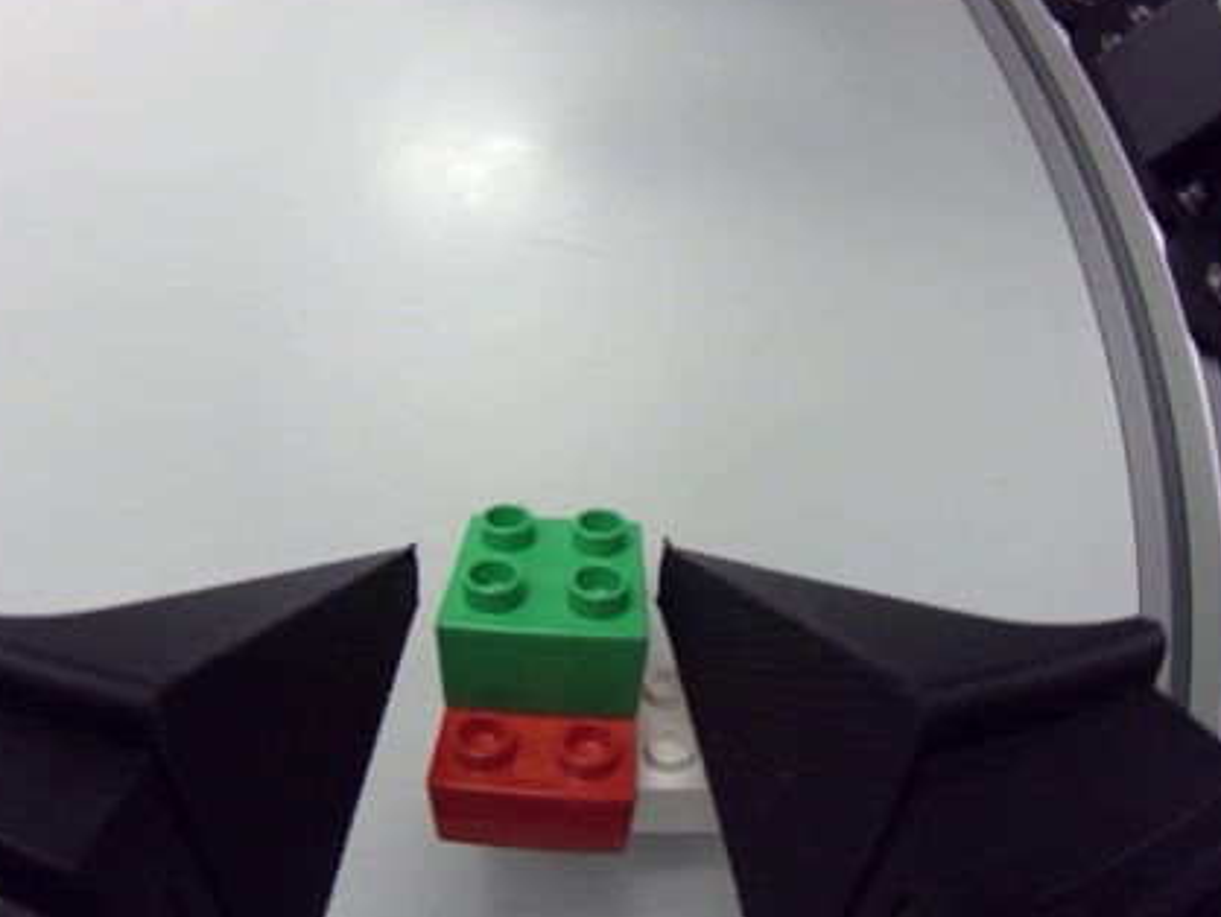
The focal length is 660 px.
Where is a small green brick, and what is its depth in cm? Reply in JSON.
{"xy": [541, 629], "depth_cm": 11.5}
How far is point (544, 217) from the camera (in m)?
0.179
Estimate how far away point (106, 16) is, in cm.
23.3
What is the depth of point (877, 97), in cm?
18.6
